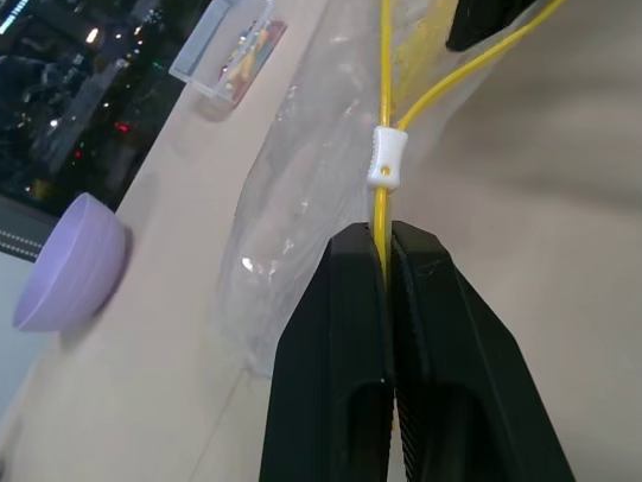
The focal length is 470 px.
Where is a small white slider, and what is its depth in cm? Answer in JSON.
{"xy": [392, 140], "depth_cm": 9.3}
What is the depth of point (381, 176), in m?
0.092
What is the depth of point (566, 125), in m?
0.149
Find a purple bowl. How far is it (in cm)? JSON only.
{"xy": [77, 268], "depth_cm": 40.2}
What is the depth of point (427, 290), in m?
0.069
